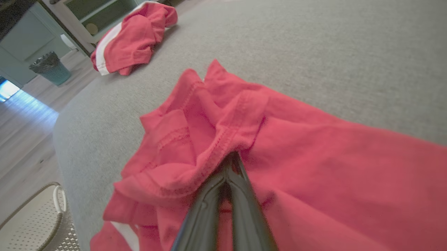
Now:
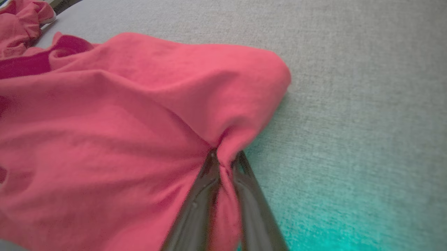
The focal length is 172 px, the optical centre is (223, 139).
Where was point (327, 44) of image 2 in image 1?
out of view
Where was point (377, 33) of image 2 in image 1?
out of view
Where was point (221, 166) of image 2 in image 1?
moved
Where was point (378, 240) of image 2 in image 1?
out of view
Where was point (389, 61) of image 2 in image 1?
out of view
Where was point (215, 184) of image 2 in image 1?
moved
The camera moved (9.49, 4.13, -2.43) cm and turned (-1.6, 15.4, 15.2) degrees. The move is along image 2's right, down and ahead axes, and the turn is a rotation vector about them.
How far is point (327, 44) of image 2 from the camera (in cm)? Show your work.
In image 1: out of view, so can't triangulate
Depth ≈ 11.5 cm
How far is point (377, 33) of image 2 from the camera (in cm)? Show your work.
In image 1: out of view, so can't triangulate
Depth ≈ 11.1 cm
